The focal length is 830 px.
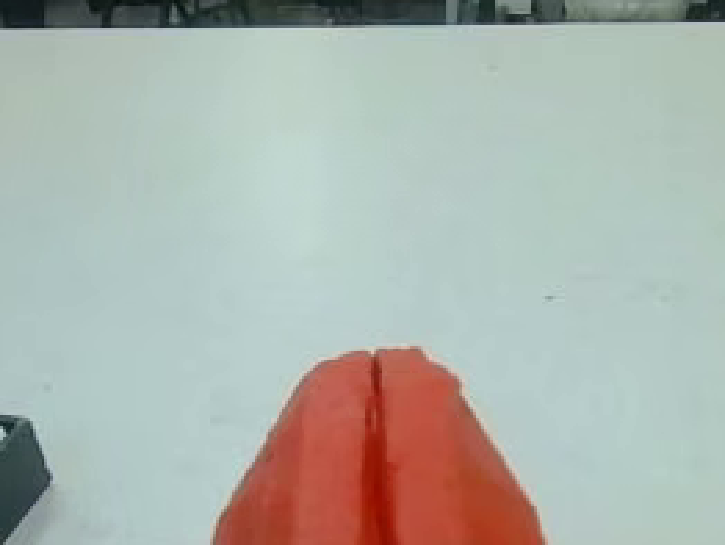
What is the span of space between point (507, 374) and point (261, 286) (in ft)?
0.358

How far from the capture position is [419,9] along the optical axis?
3362mm

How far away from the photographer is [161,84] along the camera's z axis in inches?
24.87

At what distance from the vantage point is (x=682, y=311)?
11.19 inches

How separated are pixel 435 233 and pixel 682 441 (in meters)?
0.160

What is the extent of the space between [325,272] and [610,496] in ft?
0.523

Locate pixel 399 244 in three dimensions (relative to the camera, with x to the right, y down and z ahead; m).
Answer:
(0.015, -0.010, 0.348)

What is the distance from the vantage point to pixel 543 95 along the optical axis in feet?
1.803

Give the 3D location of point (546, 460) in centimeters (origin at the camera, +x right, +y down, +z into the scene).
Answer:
(4.9, 4.9, 21.2)

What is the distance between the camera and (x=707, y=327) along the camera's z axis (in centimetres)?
27.3

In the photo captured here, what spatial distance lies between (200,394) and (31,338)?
0.248ft

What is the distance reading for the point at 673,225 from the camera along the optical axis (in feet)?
1.160

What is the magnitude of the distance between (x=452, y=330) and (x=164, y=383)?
0.096m

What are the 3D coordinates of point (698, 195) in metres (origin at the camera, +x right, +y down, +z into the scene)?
(0.151, -0.033, 0.384)

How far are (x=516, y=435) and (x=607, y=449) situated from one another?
0.024 m

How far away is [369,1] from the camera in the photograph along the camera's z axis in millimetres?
3516

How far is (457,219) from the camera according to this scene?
1.208 ft

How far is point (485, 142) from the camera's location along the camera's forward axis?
46.6 centimetres
